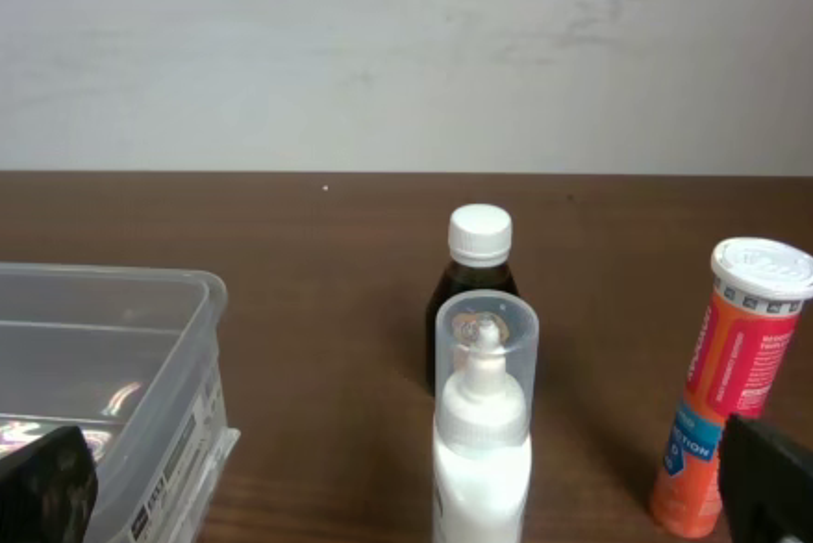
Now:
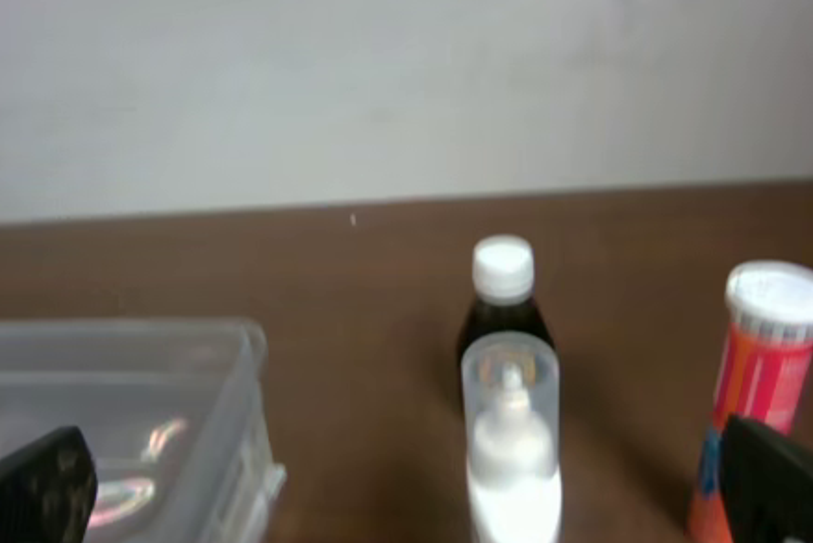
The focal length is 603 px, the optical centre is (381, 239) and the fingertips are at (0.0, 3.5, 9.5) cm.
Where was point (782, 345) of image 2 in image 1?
[764, 320]
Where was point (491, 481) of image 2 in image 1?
[459, 443]
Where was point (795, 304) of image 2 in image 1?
[781, 279]
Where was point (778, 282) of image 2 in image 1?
[765, 257]
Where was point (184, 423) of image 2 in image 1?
[139, 382]
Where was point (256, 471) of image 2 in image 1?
[208, 429]
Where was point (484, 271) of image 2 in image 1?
[461, 231]
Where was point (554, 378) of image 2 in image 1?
[533, 340]
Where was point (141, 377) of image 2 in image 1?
[93, 326]
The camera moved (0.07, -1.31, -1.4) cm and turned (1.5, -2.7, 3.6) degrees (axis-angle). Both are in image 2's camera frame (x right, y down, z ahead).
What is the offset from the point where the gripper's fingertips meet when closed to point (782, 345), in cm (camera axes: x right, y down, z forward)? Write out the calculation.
In image 1: (764, 320)
Lens distortion: small
Without the rotation = (764, 320) rotated by (-1.5, 2.7, -3.6) degrees = (812, 313)
Shift in y = 313 - 345 = -32 px
Pixels from centre = 313 - 239 = 74 px
Depth = (focal length × move down - pixels from centre × move ahead) / shift = (603 × (-1.31) - 74 × (-1.4)) / (-32) = (-789.93 - (-103.6)) / (-32) = -686.33 / (-32) = 21.4 cm
Right of the camera ≈ 14.4 cm
Down from the camera ≈ 3.8 cm
From the fingertips = (right, down, depth) - fingertips = (14.4, 3.8, 21.4) - (0.0, 3.5, 9.5) = (14.4, 0.3, 11.9) cm
Would the fingertips close on that exact spot? no
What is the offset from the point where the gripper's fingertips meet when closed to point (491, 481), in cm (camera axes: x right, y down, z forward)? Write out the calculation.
In image 1: (459, 443)
Lens distortion: small
Without the rotation = (459, 443) rotated by (-1.5, 2.7, -3.6) degrees = (502, 456)
Shift in y = 456 - 481 = -25 px
Pixels from centre = 456 - 239 = 217 px
Depth = (focal length × move down - pixels from centre × move ahead) / shift = (603 × (-1.31) - 217 × (-1.4)) / (-25) = (-789.93 - (-303.8)) / (-25) = -486.13 / (-25) = 19.4 cm
Right of the camera = (x - centre x) × depth / focal length = (491 - 381) × 19.4 / 603 = 3.5 cm
Down from the camera = (y - centre y) × depth / focal length = (481 - 239) × 19.4 / 603 = 7.8 cm
From the fingertips = (right, down, depth) - fingertips = (3.5, 7.8, 19.4) - (0.0, 3.5, 9.5) = (3.5, 4.3, 9.9) cm
Would the fingertips close on that exact spot? no
